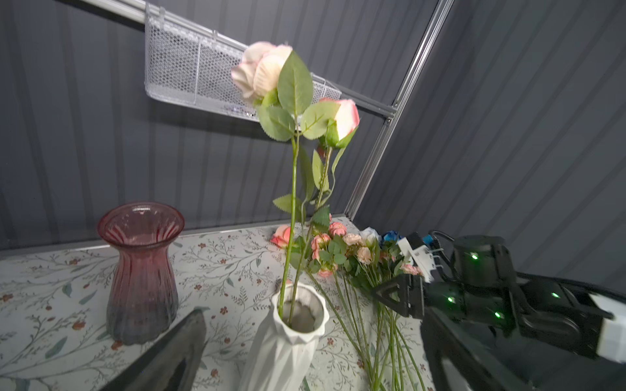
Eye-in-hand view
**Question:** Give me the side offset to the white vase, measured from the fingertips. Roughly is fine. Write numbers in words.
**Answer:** left: thirty-one millimetres

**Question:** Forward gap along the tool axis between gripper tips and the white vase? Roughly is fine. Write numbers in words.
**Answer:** eighty-seven millimetres

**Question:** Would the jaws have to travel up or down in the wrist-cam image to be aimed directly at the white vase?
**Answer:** down

